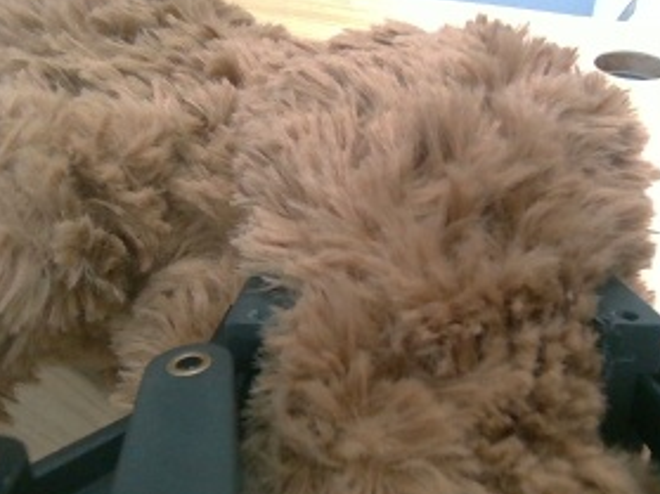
distance camera to the toy located at (434,353) = 2.9 inches
distance from camera to the spot at (65,481) = 2.5 inches
the spot at (594,405) range from camera = 2.7 inches
distance between the toy located at (434,353) and the spot at (353,3) = 18.6 inches
measured depth of the spot at (34,334) = 4.0 inches
